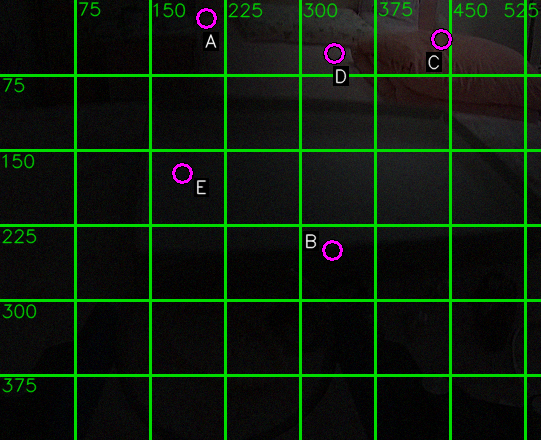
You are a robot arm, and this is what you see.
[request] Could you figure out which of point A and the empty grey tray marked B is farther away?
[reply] point A
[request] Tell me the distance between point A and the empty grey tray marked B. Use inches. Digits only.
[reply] 81.6
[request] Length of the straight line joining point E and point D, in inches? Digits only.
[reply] 62.3
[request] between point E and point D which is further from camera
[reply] point D
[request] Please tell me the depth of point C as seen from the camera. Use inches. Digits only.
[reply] 49.1
